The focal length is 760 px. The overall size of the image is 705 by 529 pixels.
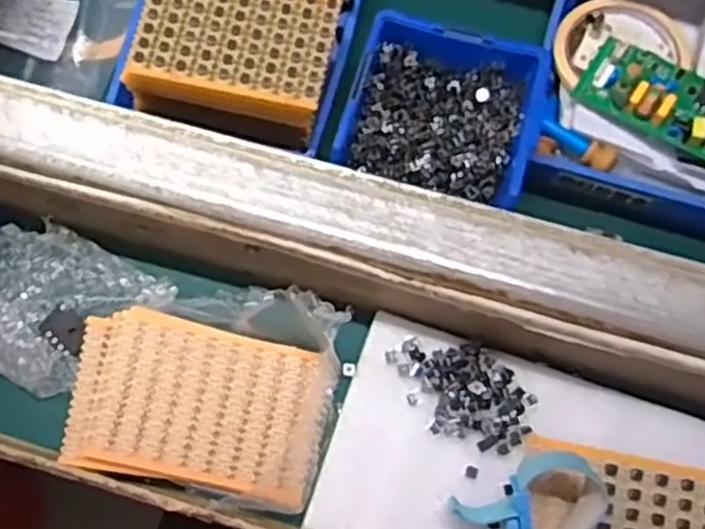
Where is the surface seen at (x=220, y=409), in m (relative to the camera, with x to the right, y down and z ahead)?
(-0.075, 0.083, 0.425)

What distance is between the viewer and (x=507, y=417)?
438mm

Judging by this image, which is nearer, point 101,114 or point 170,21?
point 101,114

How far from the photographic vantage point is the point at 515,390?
0.443 m

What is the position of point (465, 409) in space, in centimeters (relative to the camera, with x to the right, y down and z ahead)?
(6.4, 8.3, 43.6)

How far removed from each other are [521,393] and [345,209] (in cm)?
14.6

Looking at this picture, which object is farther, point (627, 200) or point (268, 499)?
point (627, 200)

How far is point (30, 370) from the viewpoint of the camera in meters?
0.425

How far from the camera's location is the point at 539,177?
21.69 inches

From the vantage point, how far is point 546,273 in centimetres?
41.4

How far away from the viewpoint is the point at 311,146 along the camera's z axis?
530 millimetres

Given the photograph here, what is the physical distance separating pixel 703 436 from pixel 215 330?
0.285 meters

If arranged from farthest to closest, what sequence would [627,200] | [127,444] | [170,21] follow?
[627,200], [170,21], [127,444]

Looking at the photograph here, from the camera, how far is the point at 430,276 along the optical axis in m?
0.413

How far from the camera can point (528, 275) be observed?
414 mm

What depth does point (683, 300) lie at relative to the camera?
41.4 cm

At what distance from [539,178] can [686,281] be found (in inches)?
6.08

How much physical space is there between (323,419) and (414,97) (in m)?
0.242

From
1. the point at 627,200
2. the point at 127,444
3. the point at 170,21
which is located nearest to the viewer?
the point at 127,444

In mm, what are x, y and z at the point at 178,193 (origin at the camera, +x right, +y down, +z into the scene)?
(-95, -39, 414)

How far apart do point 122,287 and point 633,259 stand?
0.288m

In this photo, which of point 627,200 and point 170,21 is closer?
point 170,21

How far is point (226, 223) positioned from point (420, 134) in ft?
0.589
